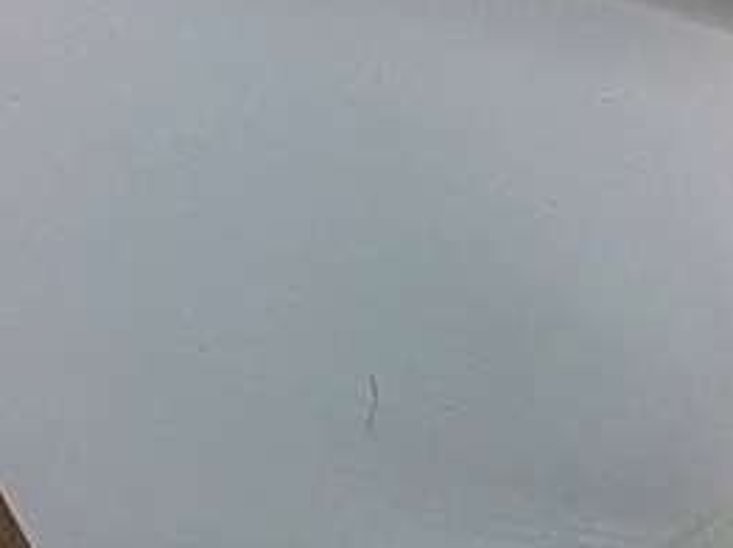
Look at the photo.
Question: Given 500 mm, is the spot at column 479, row 423 nearer the camera than that? Format: JSON
Answer: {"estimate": true}

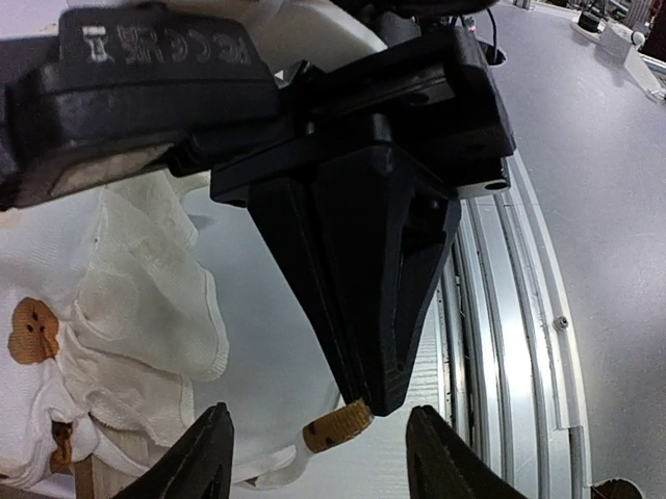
Question: Given 300 mm, is the spot at column 122, row 221 nearer the camera than that? Format: JSON
Answer: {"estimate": true}

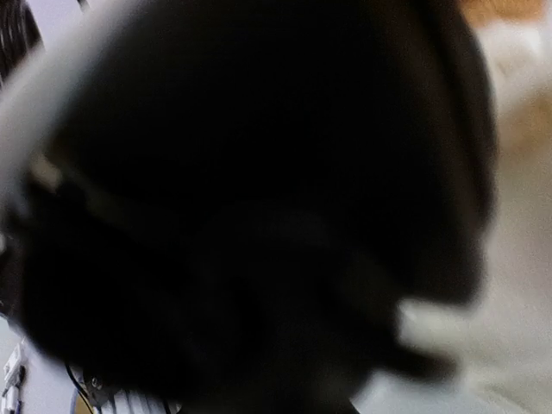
Question: Given 200 mm, is the spot at column 511, row 341 nearer the camera than that? Format: JSON
Answer: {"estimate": true}

